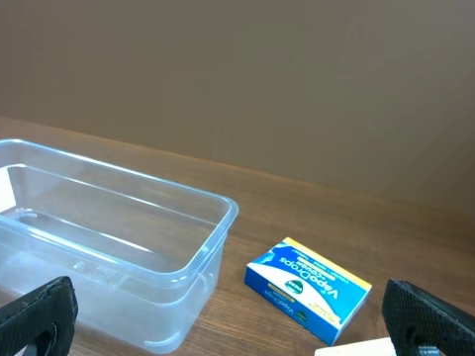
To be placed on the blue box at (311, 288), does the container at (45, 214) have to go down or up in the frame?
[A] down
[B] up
[A]
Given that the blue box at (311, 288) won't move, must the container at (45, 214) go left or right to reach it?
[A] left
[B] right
[B]
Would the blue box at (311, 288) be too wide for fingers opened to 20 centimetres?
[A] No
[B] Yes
[A]
